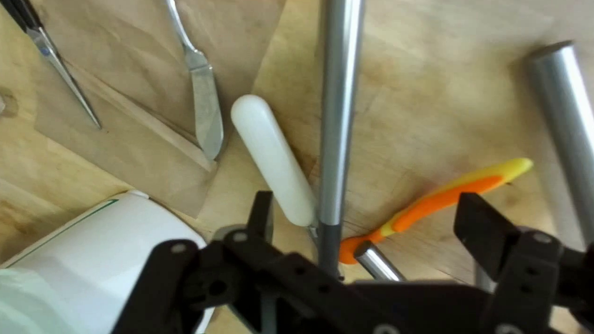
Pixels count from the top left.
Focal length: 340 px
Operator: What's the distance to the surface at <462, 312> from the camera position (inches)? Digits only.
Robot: 3.4
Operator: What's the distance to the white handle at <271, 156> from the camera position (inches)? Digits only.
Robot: 10.0
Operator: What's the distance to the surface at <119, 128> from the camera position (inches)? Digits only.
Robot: 11.5
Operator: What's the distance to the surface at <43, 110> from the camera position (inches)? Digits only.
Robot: 11.9
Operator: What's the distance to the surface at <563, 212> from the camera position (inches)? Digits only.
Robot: 9.2
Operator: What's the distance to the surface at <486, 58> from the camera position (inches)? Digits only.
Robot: 7.9
